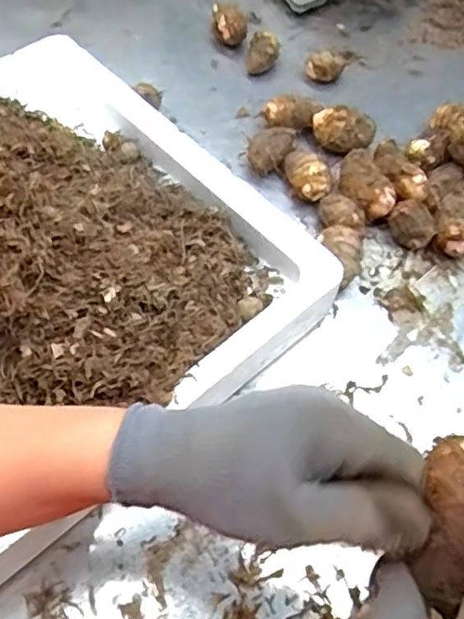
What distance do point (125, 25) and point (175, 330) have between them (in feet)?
1.748

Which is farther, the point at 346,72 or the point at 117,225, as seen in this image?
the point at 346,72

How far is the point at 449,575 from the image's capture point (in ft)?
0.871

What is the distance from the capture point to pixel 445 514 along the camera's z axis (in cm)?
26.7

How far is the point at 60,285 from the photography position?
0.466m

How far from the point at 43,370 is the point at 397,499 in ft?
0.922

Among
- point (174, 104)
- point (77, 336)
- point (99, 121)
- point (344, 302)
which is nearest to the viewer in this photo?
point (77, 336)

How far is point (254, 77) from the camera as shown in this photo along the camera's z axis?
77.2cm

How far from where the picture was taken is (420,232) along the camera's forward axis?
0.625 m

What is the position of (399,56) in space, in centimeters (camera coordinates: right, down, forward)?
(21.6, -32.9, 81.2)

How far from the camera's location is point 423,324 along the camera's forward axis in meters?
0.602

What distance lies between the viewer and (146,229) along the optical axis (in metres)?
0.527

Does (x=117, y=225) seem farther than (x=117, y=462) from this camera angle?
Yes

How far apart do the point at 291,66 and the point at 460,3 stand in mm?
276

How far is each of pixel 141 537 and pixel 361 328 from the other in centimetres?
26.9

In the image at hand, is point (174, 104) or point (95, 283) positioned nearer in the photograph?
point (95, 283)

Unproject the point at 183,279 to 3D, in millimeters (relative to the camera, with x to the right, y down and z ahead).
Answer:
(-41, -26, 518)

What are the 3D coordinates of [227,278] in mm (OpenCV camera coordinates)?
(-5, -27, 534)

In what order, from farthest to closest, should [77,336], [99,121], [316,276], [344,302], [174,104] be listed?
[174,104] → [99,121] → [344,302] → [316,276] → [77,336]

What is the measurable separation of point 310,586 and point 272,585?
0.028 m

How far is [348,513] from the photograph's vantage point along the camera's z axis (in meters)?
0.261

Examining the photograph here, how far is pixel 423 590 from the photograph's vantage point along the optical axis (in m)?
0.271

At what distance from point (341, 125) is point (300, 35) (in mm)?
239
